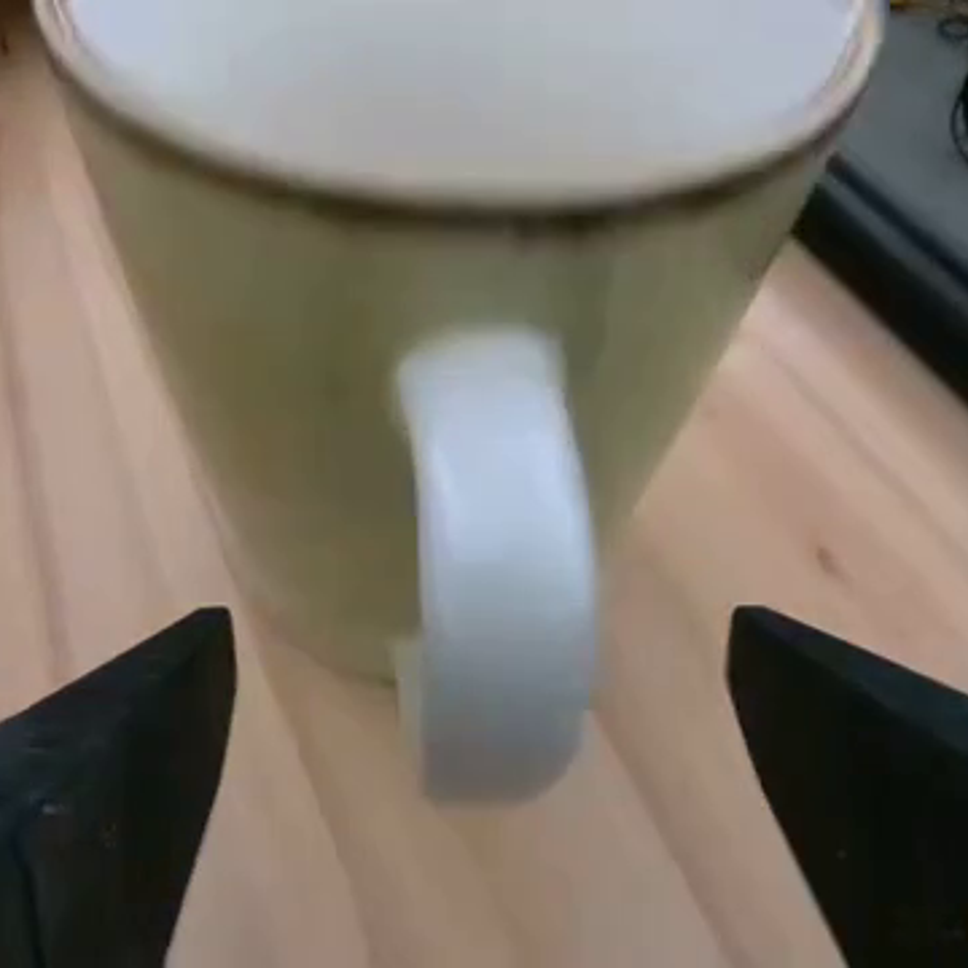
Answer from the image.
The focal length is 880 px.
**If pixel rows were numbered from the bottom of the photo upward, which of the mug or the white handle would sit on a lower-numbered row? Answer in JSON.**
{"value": "the white handle"}

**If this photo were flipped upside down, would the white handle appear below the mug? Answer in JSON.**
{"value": "no"}

